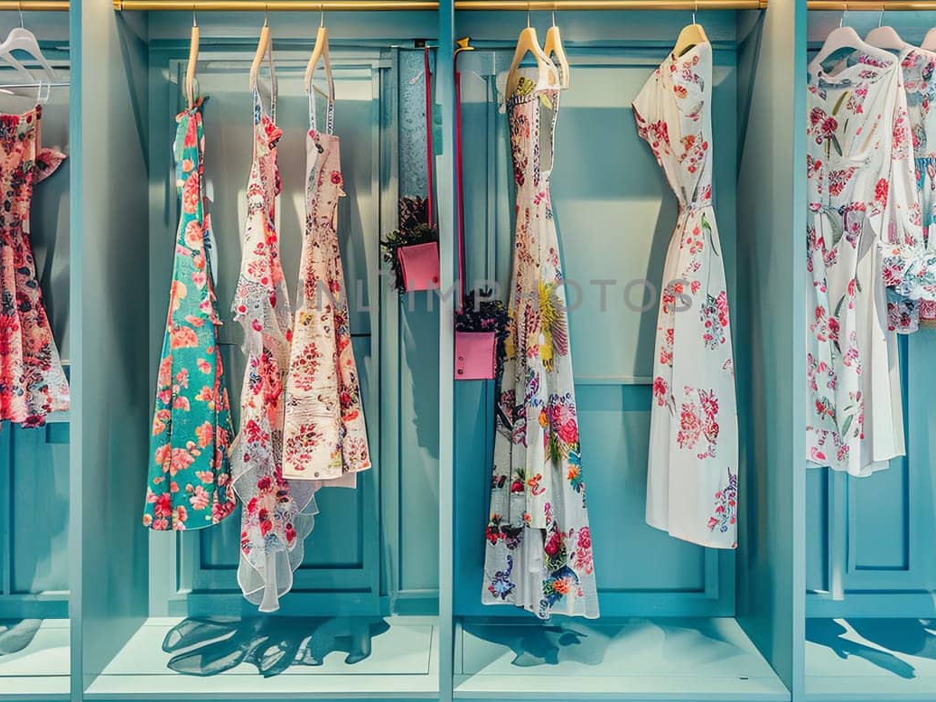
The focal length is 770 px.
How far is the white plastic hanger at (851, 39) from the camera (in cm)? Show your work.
Edges: (810, 61), (899, 60)
Real size ≈ 24.1 cm
Apparent size = sqrt((899 - 810)^2 + (61 - 60)^2) = 89 px
Distance from the camera = focal length * real size / apparent size = 770 * 24.1 / 89 = 208.5 cm
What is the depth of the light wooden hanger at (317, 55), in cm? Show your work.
Edges: (320, 16), (330, 104)
Real size ≈ 23.3 cm
Apparent size = sqrt((330 - 320)^2 + (104 - 16)^2) = 89 px
Distance from the camera = focal length * real size / apparent size = 770 * 23.3 / 89 = 201.6 cm
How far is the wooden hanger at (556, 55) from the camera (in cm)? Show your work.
Edges: (551, 15), (569, 86)
Real size ≈ 18.8 cm
Apparent size = sqrt((569 - 551)^2 + (86 - 15)^2) = 73 px
Distance from the camera = focal length * real size / apparent size = 770 * 18.8 / 73 = 198.3 cm
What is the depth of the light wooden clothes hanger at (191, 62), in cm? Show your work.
Edges: (194, 18), (191, 107)
Real size ≈ 23.3 cm
Apparent size = sqrt((194 - 191)^2 + (107 - 18)^2) = 89 px
Distance from the camera = focal length * real size / apparent size = 770 * 23.3 / 89 = 201.6 cm
